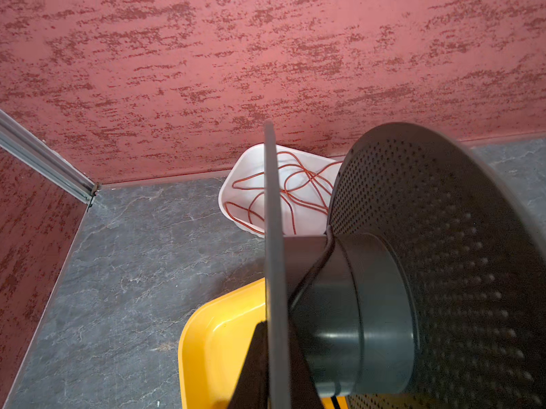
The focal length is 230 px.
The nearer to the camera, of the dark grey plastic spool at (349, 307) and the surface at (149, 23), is the dark grey plastic spool at (349, 307).
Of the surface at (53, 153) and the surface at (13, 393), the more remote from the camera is the surface at (53, 153).
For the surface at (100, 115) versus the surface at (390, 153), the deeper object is the surface at (100, 115).
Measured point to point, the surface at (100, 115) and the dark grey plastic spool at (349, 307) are 49.5 cm apart.
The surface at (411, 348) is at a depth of 9.7 cm.
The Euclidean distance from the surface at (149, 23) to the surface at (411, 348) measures 40.0 cm.
